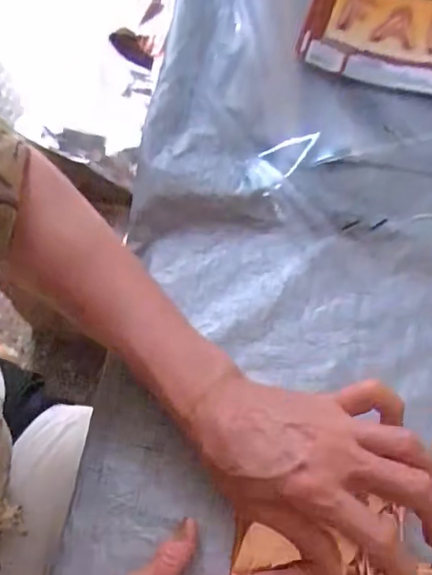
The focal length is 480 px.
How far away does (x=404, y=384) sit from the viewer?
34.7 centimetres

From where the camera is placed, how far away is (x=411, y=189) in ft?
1.431

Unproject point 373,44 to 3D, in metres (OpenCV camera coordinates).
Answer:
(0.146, -0.212, 0.521)

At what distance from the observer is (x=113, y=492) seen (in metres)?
0.314

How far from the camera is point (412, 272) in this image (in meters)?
0.396

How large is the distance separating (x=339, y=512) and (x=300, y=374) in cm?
12.7

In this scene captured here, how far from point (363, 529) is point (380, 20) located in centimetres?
47.8

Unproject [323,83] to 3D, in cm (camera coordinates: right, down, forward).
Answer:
(9.7, -17.4, 50.2)

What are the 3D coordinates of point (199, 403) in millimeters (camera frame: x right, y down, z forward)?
(-10, 74, 286)

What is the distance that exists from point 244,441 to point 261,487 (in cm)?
2.8

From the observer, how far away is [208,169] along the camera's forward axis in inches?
17.06

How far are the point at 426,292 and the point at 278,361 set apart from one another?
0.128 metres

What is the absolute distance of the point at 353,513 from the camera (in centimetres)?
24.4

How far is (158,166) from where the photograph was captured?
1.410 feet

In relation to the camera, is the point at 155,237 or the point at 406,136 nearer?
the point at 155,237

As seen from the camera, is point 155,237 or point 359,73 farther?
point 359,73

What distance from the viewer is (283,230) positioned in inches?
16.43

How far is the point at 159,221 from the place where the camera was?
425 mm

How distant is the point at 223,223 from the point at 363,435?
0.220 m

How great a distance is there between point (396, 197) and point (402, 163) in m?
0.039
